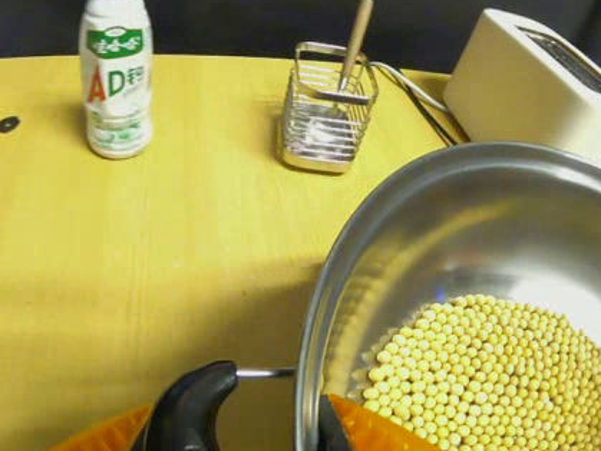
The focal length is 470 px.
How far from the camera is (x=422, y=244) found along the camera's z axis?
206 mm

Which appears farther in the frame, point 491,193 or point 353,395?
point 491,193

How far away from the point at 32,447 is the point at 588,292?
1.165ft

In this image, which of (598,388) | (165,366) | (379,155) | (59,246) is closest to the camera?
(598,388)

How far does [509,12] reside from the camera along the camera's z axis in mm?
688

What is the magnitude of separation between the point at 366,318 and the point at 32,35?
0.616m

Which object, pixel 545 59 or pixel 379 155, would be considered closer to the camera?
pixel 545 59

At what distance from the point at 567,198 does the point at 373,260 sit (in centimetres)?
12.8

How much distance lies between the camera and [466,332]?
21.9 centimetres

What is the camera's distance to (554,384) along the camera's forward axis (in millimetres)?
205

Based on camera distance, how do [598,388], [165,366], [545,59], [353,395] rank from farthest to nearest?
[545,59] > [165,366] > [598,388] > [353,395]

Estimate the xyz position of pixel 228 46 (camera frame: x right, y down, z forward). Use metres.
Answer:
(-0.102, -0.304, 0.635)

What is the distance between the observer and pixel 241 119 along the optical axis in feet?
1.590

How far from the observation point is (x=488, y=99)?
1.596 ft

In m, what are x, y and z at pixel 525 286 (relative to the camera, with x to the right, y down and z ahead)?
(0.130, 0.041, 0.241)

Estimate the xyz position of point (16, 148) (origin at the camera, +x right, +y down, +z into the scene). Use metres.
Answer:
(-0.279, -0.083, 0.385)

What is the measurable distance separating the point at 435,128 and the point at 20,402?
53.4cm

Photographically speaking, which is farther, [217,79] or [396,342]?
[217,79]

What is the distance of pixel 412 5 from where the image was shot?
0.642 metres

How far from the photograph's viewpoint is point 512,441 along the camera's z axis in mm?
178

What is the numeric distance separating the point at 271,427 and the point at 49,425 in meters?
0.141

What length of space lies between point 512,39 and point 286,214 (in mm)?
329

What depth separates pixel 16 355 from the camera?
0.842 ft
